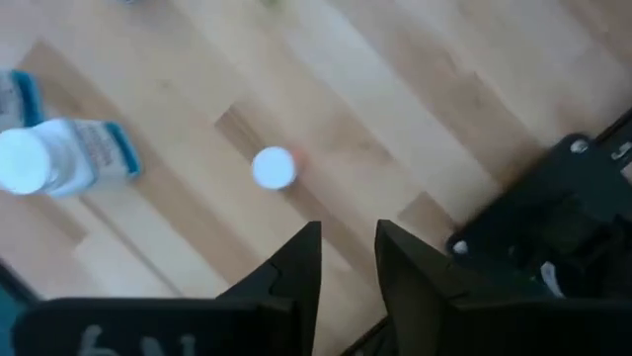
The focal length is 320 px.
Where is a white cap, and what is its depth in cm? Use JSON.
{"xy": [273, 163], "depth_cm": 20.7}
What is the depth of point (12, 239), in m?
0.288
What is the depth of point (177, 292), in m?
0.287
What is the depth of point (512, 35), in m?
0.246
